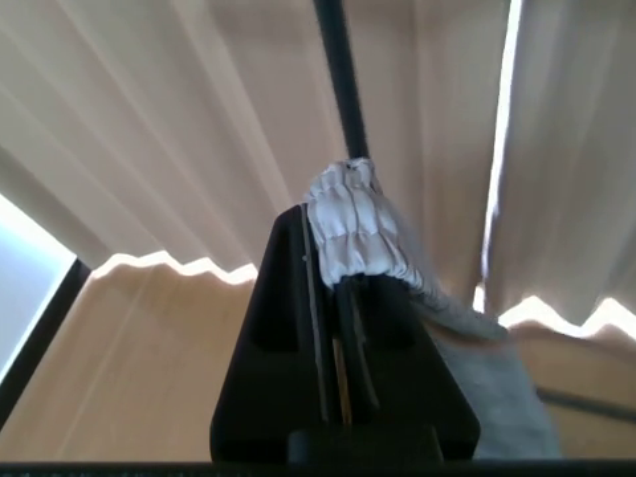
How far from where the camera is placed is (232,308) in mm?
1302

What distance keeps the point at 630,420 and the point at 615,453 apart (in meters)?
0.074

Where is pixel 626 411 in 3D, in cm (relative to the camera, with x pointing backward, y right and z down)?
(-91.9, 62.4, 35.3)

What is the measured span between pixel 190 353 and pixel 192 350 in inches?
0.47

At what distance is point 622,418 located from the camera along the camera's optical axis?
917mm

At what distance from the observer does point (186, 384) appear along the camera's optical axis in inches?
48.81

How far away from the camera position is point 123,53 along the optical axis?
1.930 ft

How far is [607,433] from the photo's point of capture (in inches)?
35.58

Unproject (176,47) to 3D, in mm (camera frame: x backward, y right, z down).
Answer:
(-563, -191, -258)

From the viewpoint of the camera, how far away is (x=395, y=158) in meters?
0.664

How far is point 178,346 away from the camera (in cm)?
130.9

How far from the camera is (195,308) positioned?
52.24 inches

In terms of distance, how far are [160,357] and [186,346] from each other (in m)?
0.090

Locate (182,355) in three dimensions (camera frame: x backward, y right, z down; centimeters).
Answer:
(-128.8, -41.9, 35.9)

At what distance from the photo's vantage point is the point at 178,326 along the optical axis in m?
1.317
